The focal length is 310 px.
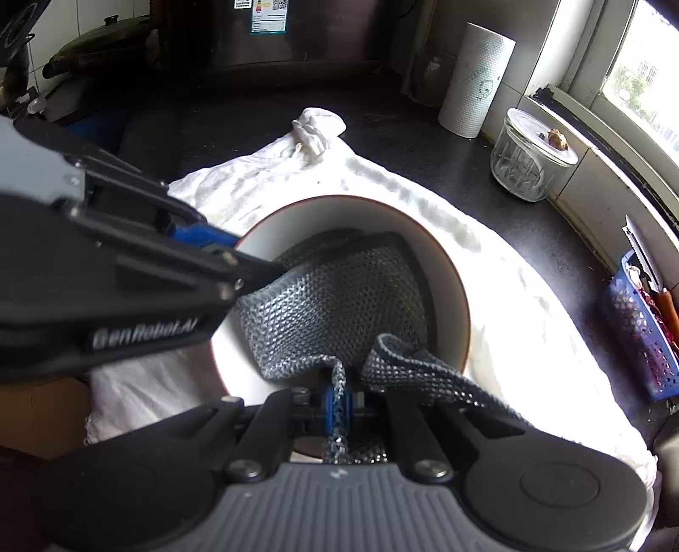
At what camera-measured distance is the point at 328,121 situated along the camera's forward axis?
324 millimetres

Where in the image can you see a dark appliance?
(292,33)

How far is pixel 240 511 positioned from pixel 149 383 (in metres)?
0.158

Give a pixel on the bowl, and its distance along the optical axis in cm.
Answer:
(441, 271), 11.9 cm

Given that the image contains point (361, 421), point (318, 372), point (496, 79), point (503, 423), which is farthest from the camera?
point (496, 79)

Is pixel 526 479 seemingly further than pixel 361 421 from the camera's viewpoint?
No

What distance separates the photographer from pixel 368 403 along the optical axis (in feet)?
0.337

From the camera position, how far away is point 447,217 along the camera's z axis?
10.56 inches

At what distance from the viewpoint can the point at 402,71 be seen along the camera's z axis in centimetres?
45.7

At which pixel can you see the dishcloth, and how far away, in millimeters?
(339,306), 139 millimeters

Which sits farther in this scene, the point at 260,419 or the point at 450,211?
the point at 450,211

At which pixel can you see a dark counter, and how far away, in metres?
(403, 124), 0.392 metres

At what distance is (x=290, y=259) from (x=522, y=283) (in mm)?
214

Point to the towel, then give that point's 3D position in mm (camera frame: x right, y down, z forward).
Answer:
[530, 306], at (163, 5, 235)

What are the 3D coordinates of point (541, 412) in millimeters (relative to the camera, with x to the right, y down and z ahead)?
(143, 79, 180)

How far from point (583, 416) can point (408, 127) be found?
403 mm

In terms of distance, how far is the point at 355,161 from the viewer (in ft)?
0.980

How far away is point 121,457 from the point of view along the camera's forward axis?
49 millimetres

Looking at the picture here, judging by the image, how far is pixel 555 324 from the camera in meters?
0.221

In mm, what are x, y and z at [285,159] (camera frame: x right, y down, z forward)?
(-52, -136, 283)

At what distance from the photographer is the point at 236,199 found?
9.61 inches

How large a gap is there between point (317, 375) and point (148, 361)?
0.378 ft
